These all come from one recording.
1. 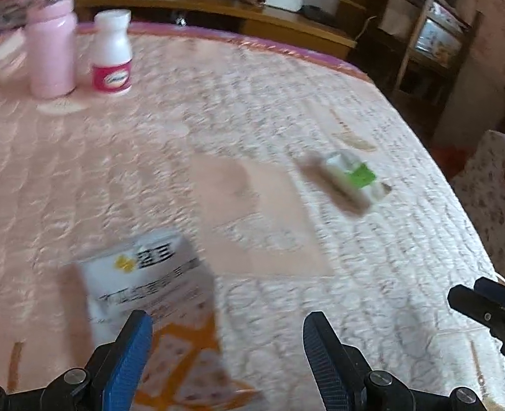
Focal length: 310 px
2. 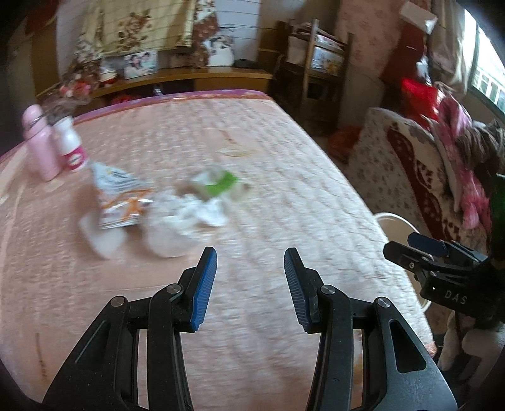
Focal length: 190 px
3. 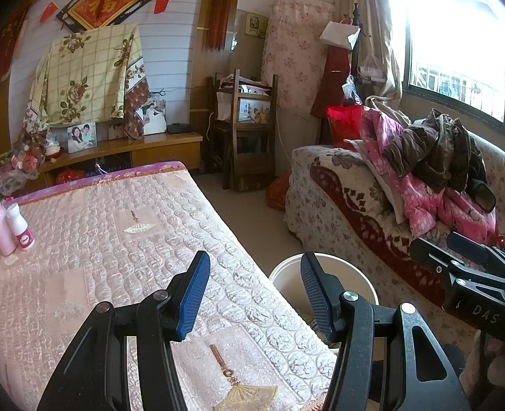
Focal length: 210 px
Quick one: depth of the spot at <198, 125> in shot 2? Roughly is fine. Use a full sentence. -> The distance between the lens and the spot at <198, 125> in shot 2 is 0.4 meters.
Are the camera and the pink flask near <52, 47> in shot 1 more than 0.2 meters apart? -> Yes
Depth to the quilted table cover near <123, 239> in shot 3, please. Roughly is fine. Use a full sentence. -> The distance from the camera to the quilted table cover near <123, 239> in shot 3 is 0.4 meters.
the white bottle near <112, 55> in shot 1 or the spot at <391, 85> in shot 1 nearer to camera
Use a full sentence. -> From the camera's viewpoint, the closer of the white bottle near <112, 55> in shot 1 and the spot at <391, 85> in shot 1 is the white bottle near <112, 55> in shot 1.
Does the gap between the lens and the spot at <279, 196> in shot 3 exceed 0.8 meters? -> Yes
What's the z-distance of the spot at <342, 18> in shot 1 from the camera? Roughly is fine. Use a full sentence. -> The range from the camera to the spot at <342, 18> in shot 1 is 1.5 meters.
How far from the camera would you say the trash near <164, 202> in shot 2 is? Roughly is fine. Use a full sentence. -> The trash near <164, 202> in shot 2 has a depth from the camera of 0.2 meters.
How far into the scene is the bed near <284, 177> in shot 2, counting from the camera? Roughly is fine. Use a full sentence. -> In camera coordinates, the bed near <284, 177> in shot 2 has a depth of 0.3 meters.
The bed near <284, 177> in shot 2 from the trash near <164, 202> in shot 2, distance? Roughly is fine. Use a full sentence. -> A string stretched from the bed near <284, 177> in shot 2 to the trash near <164, 202> in shot 2 would measure 0.2 meters.
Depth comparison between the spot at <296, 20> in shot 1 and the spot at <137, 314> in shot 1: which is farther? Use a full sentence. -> From the camera's viewpoint, the farther of the spot at <296, 20> in shot 1 and the spot at <137, 314> in shot 1 is the spot at <296, 20> in shot 1.
